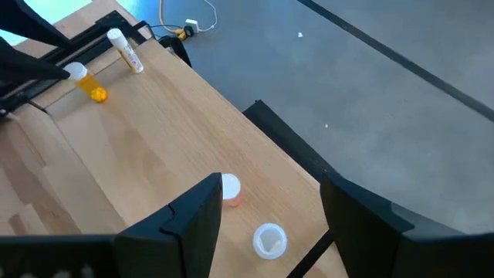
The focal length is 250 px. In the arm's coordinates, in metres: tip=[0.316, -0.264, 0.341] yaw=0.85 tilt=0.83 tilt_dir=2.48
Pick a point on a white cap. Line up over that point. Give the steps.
White cap: pixel (270, 240)
Spot straight below the gripper: (270, 227)
Offset right in the image ≈ -0.001 m
Offset up in the image ≈ -0.011 m
Image right, in the arm's axes = (cos(yaw), sin(yaw)) = (cos(0.85), sin(0.85)) = (0.660, 0.751)
Image up, in the arm's axes = (-sin(yaw), cos(yaw)) = (-0.751, 0.660)
Move = offset right * image right + offset up * image up = -0.001 * (0.660, 0.751) + (-0.011) * (-0.751, 0.660) = (0.008, -0.008) m
Goal = tip + move = (0.316, -0.264) + (0.008, -0.008) = (0.324, -0.272) m
Distance to move = sqrt(0.008^2 + (-0.008)^2) = 0.011 m
Lined up to begin with (within 0.02 m)? 0.011 < 0.02, so yes
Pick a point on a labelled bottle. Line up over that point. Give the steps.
Labelled bottle: pixel (117, 38)
Spot straight below the gripper: (270, 227)
Offset right in the image ≈ -0.197 m
Offset up in the image ≈ 0.233 m
Image right, in the arm's axes = (cos(yaw), sin(yaw)) = (cos(0.85), sin(0.85)) = (0.660, 0.751)
Image up, in the arm's axes = (-sin(yaw), cos(yaw)) = (-0.751, 0.660)
Move = offset right * image right + offset up * image up = -0.197 * (0.660, 0.751) + 0.233 * (-0.751, 0.660) = (-0.305, 0.006) m
Goal = tip + move = (0.316, -0.264) + (-0.305, 0.006) = (0.011, -0.258) m
Distance to move = sqrt((-0.305)^2 + 0.006^2) = 0.305 m
Lined up to begin with (within 0.02 m)? 0.305 >= 0.02, so no
